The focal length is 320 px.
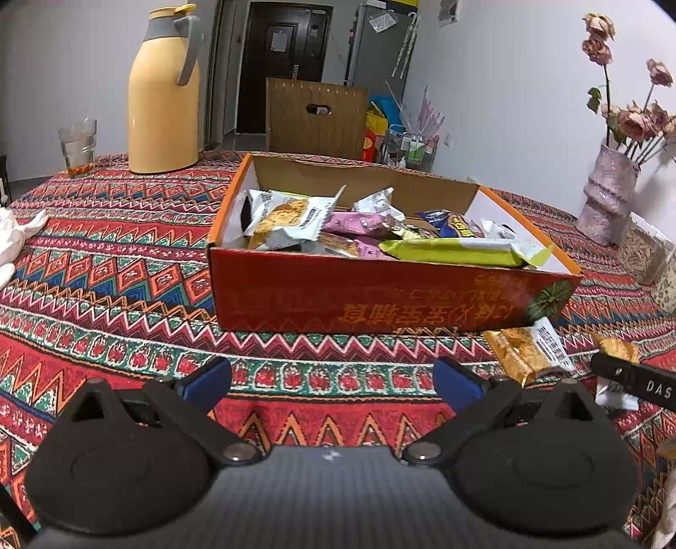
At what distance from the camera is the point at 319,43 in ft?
11.620

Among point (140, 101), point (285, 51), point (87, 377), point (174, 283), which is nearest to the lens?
point (87, 377)

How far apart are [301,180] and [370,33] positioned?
2.836 meters

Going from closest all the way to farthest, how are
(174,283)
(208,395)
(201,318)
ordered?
1. (208,395)
2. (201,318)
3. (174,283)

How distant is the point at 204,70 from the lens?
2516 millimetres

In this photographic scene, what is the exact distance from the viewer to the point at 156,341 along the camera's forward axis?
0.196 metres

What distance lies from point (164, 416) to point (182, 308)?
0.172 m

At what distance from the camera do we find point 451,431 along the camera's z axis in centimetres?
6.8

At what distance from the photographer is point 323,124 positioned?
106.1cm

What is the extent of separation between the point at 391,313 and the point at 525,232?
0.223 meters

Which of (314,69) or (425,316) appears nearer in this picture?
(425,316)

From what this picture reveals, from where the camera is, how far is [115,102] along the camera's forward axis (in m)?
1.929

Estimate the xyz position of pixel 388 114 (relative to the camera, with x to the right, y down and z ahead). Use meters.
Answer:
(0.462, -1.400, 2.342)

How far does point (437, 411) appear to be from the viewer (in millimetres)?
186

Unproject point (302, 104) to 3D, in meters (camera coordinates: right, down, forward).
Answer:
(-0.111, -0.642, 1.010)

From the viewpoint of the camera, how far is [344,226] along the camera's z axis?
0.296m

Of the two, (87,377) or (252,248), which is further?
(252,248)

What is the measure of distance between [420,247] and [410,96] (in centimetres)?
273.9

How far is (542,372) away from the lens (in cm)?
20.8

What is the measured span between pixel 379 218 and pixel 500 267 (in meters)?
0.122

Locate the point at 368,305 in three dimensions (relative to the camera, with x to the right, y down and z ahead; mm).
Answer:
(24, 16, 214)

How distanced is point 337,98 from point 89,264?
1073 mm
